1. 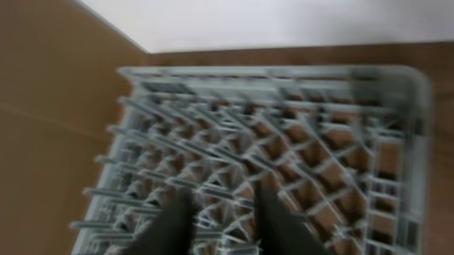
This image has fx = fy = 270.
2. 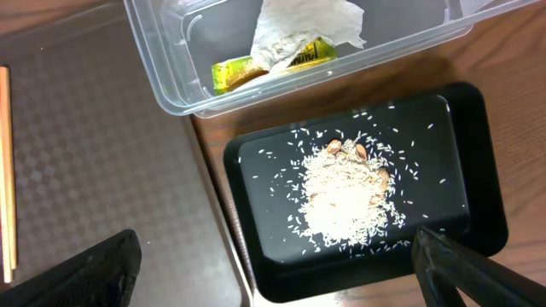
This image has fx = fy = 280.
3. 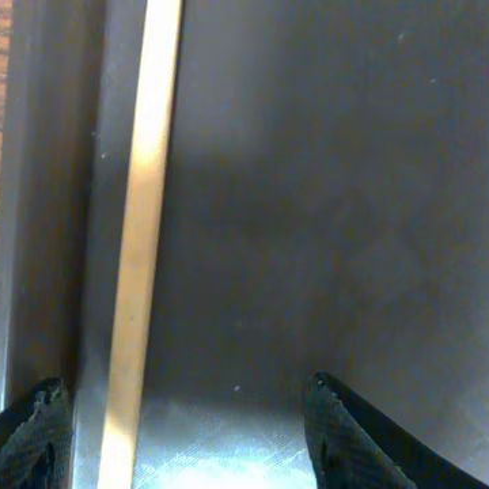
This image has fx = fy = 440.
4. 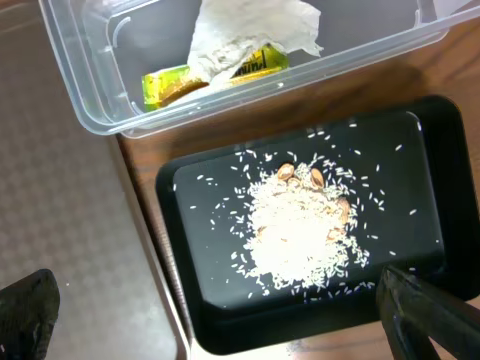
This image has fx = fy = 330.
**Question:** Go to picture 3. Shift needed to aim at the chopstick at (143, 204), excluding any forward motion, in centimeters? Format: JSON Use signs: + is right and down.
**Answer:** {"right_cm": -0.7, "down_cm": -3.8}

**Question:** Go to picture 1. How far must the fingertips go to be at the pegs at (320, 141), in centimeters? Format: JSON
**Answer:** {"result_cm": 29.1}

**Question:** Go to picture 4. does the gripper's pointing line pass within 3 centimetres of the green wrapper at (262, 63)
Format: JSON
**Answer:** {"result": false}

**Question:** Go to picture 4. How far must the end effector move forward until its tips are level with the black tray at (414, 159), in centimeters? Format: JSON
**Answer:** {"result_cm": 22.7}

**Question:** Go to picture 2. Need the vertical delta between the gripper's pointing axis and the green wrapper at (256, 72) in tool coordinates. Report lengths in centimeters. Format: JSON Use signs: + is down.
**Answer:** {"down_cm": -2.7}

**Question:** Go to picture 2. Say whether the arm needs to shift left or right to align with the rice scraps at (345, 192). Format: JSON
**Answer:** {"result": "right"}

